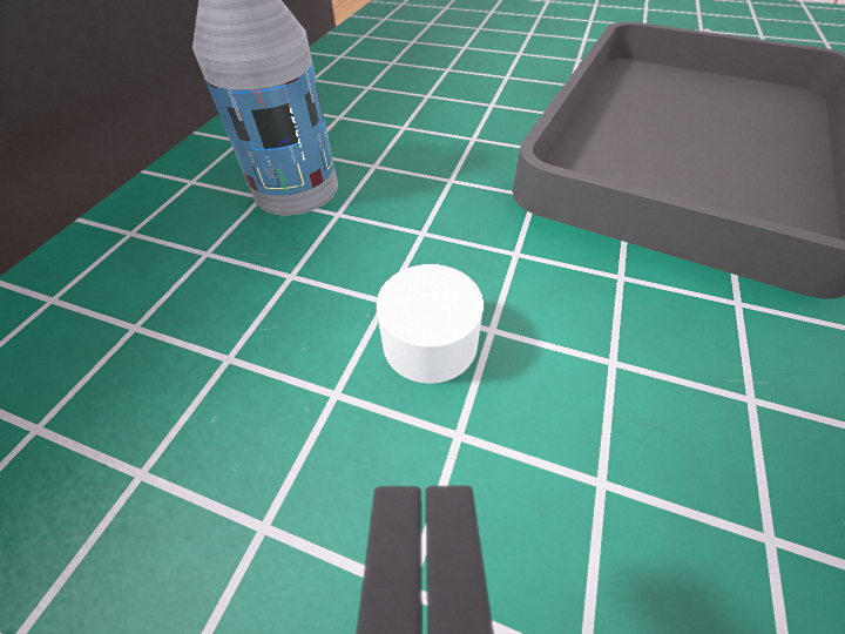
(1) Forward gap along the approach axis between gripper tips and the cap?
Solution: Estimated 9.1 centimeters.
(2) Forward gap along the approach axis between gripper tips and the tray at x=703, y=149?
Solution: Estimated 25.3 centimeters.
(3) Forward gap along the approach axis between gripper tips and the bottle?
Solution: Estimated 17.4 centimeters.
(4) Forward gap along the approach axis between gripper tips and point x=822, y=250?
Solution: Estimated 12.6 centimeters.
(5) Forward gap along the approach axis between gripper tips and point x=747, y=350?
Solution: Estimated 10.6 centimeters.
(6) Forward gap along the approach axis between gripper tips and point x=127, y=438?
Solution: Estimated 7.5 centimeters.
